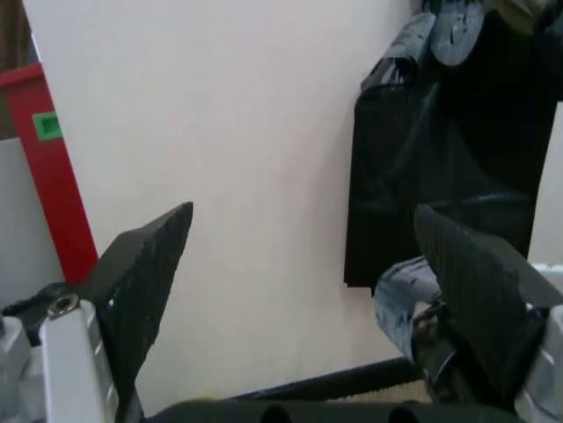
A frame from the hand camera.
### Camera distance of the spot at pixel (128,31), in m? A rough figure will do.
0.42 meters.

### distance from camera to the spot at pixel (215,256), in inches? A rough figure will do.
20 inches.

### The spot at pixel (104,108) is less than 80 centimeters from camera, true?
Yes.

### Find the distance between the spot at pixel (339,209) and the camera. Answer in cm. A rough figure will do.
52 centimeters.

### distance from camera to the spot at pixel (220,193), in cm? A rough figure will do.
49 centimeters.

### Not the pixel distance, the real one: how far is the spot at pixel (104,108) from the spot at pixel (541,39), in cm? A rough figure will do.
60 centimeters.

